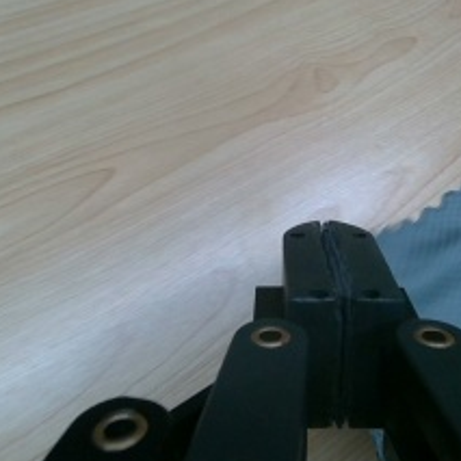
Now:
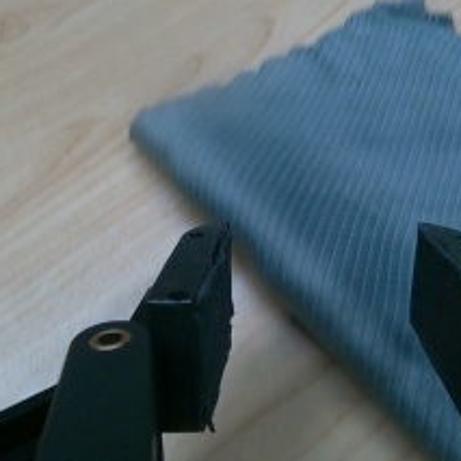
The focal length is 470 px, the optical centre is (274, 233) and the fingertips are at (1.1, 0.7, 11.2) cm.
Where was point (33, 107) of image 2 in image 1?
[358, 152]
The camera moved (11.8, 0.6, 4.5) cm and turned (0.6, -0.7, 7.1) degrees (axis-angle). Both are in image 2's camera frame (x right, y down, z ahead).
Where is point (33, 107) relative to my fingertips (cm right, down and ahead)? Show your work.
Match in image 1: (358, 152)
Lens distortion: small
Without the rotation = (358, 152) rotated by (-0.6, 0.7, -7.1) degrees = (353, 147)
Parallax in x = 353 - 33 = 320 px
Pixels from centre = 353 - 274 = 79 px
Depth = (focal length * move right - pixels from centre * move ahead) / parallax = (470 * 11.8 - 79 * 4.5) / 320 = (5546 - 355.5) / 320 = 5190.5 / 320 = 16.2 cm
Right of the camera = (x - centre x) * depth / focal length = (33 - 274) * 16.2 / 470 = -8.3 cm
Down from the camera = (y - centre y) * depth / focal length = (107 - 233) * 16.2 / 470 = -4.3 cm
Offset = (right, down, depth) - fingertips = (-8.3, -4.3, 16.2) - (1.1, 0.7, 11.2) = (-9.4, -5.0, 5.0) cm
Between the fingers? no
